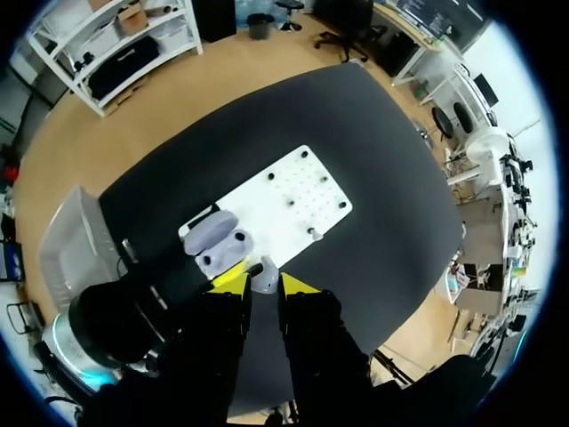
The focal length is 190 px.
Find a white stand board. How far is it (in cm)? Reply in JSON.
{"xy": [293, 200], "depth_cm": 33.6}
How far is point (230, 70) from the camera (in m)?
1.240
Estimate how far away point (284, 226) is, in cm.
32.9
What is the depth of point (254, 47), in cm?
130.8
